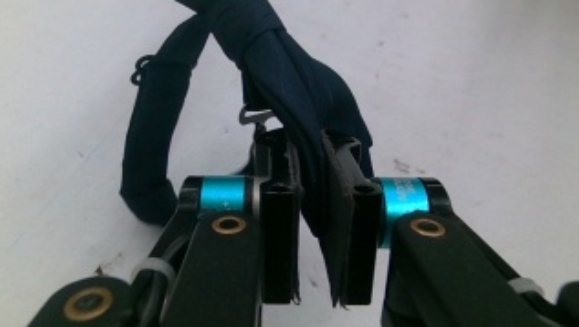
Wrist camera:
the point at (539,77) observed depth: 0.242 m.
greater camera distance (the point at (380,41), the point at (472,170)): The point at (380,41).
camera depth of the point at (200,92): 0.210 m.
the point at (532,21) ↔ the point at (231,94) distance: 0.208 m.
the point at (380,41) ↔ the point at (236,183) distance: 0.188 m.
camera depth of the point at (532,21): 0.266 m.
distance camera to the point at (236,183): 0.084 m.
